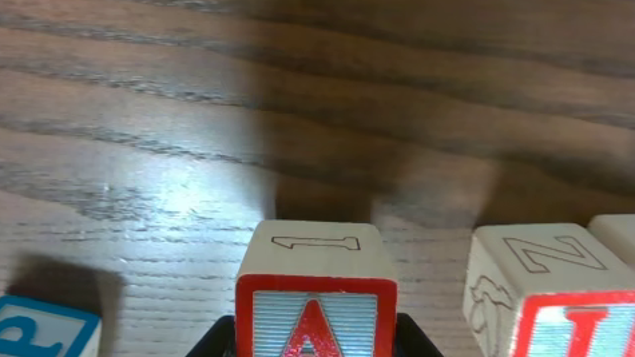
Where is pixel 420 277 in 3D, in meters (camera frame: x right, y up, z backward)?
(0.030, -0.029, -0.127)

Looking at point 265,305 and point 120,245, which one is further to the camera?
point 120,245

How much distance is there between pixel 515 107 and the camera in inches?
4.26

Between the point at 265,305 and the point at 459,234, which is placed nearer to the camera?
the point at 265,305

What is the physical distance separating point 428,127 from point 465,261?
0.04 m

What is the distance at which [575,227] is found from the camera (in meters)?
0.12

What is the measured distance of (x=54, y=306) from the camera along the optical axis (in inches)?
4.86

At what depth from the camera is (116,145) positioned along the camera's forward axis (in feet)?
0.35

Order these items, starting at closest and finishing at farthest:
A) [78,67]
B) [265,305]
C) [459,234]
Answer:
[265,305]
[78,67]
[459,234]

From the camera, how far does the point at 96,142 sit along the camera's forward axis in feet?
0.35

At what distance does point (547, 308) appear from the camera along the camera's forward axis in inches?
3.67

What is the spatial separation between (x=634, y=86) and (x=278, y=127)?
88mm

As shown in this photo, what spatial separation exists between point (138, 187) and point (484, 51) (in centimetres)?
9.2

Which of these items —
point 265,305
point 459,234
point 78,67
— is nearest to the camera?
point 265,305

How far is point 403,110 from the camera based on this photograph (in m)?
0.11

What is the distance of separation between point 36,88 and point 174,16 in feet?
0.12

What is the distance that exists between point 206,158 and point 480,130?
70mm

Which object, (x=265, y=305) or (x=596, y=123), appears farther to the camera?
(x=596, y=123)

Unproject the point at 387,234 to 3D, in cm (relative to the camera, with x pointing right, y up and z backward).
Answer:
(1.9, -1.6, -12.1)

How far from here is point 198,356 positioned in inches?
2.79

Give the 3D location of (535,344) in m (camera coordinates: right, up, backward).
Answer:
(0.049, -0.037, -0.097)

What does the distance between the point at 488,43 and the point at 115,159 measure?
9.5 cm

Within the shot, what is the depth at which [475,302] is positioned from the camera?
0.389 ft
